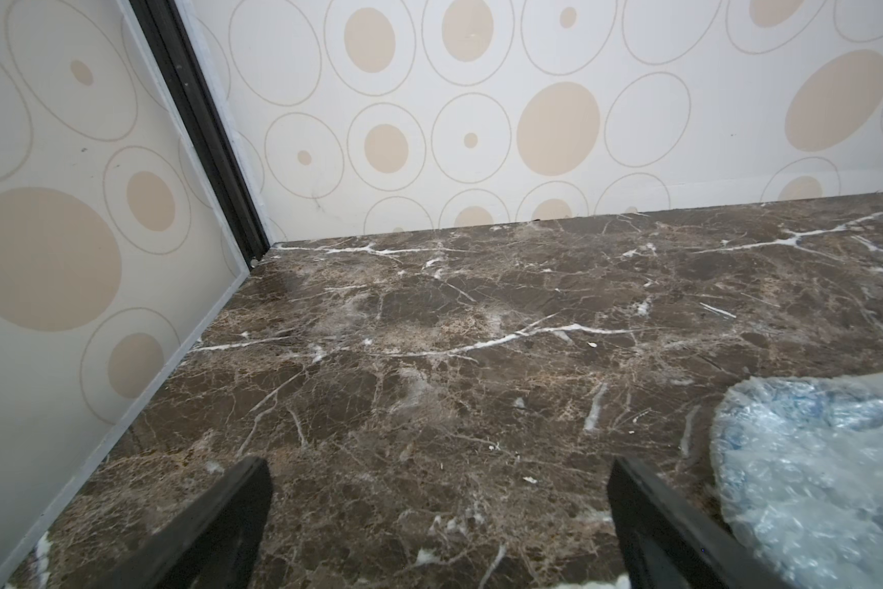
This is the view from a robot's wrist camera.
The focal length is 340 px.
How big is the sideways gap from the hand to the bubble wrap sheet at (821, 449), and which way? Tell me briefly.
0.190 metres right, roughly.
How far ahead of the fingertips, in the direction they point, is the bubble wrap sheet? Tell me briefly.
About 0.054 metres, forward only.
